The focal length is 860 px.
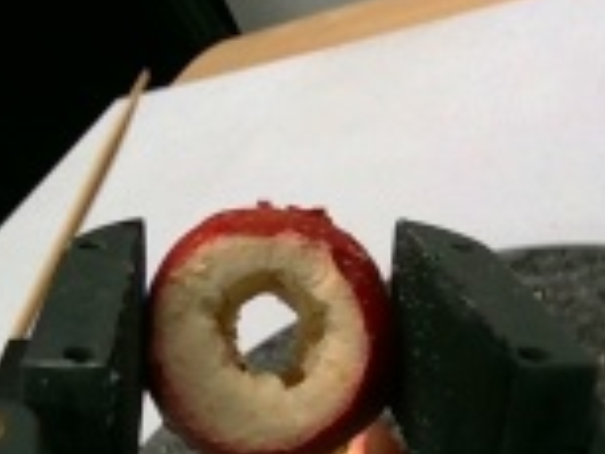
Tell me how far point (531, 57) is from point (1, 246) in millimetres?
334

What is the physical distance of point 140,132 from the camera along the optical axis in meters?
0.559

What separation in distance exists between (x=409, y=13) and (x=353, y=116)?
0.407 ft

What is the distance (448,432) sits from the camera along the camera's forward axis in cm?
9.0

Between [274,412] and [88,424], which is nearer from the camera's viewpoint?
[88,424]

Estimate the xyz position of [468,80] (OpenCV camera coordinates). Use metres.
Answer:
(0.069, -0.062, 0.379)

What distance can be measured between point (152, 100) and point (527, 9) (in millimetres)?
286

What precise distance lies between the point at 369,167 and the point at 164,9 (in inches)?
50.20

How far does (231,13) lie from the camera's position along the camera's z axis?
1814 mm

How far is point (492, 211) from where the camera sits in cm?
30.0

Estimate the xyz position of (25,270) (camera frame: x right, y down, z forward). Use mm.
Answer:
(-158, 25, 472)

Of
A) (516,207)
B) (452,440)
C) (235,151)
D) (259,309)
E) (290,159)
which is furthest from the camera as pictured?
(235,151)

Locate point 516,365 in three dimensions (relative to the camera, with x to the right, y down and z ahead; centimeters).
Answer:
(1.8, 1.2, 7.7)

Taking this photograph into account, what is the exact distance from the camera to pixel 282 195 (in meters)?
0.385

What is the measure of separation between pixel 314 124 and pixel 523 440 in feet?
1.173

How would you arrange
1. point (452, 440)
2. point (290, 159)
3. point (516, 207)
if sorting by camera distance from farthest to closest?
point (290, 159) → point (516, 207) → point (452, 440)

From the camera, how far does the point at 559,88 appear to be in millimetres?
338

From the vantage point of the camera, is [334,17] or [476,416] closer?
[476,416]

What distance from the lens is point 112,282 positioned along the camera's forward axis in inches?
3.56

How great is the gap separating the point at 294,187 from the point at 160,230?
0.079 metres

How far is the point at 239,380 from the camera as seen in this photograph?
0.100m

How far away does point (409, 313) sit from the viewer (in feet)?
0.339

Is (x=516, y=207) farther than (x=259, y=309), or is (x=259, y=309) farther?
(x=259, y=309)
